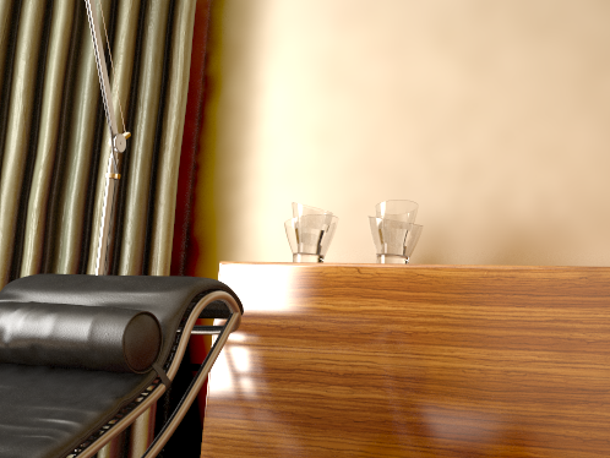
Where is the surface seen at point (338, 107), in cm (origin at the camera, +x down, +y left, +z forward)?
(-39, -11, 347)

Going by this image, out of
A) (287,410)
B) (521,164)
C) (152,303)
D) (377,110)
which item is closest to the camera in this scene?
(152,303)

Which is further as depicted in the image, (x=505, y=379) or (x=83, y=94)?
(x=83, y=94)

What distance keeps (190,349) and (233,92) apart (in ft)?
2.87

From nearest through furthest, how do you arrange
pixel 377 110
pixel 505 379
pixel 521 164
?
pixel 505 379
pixel 521 164
pixel 377 110

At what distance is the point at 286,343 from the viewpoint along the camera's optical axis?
291 centimetres

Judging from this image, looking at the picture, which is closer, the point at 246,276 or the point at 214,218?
the point at 246,276

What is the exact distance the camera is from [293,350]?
289 centimetres

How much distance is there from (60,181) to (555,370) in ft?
5.63

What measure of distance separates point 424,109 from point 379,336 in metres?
0.86

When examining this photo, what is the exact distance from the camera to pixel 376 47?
3.43 m

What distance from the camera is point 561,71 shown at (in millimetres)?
3103

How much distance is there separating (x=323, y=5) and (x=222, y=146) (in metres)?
0.58

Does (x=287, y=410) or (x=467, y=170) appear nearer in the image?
(x=287, y=410)

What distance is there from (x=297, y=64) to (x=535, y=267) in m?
1.31

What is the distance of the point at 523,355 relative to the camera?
257cm

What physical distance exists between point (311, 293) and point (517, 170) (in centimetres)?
73

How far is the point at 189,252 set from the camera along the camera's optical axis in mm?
3667

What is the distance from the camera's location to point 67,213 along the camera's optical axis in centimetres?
339

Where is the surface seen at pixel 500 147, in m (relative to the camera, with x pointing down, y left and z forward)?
(-0.24, -0.58, 3.16)

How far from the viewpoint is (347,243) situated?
11.1 feet

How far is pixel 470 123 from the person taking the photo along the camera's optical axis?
3221mm

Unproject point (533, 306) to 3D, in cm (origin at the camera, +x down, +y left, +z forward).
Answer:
(19, -55, 258)
